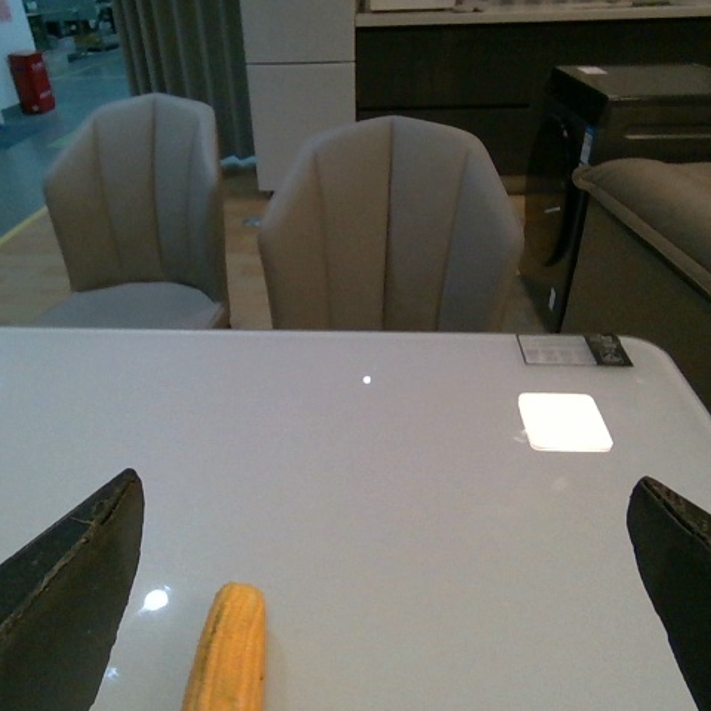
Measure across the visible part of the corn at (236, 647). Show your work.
Actual size ≈ 4.5 cm
Endpoints: (198, 646), (266, 648)
Apparent size = √((266 - 198)² + (648 - 646)²) = 68 px
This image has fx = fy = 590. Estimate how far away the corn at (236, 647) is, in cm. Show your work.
Depth = focal length × actual size / apparent size = 590 × 4.5 / 68 = 39.0 cm
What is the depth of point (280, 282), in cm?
101.9
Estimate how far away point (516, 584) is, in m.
0.49
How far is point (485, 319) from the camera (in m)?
1.01
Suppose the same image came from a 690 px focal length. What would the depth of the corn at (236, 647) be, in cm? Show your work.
Depth = focal length × actual size / apparent size = 690 × 4.5 / 68 = 45.7 cm
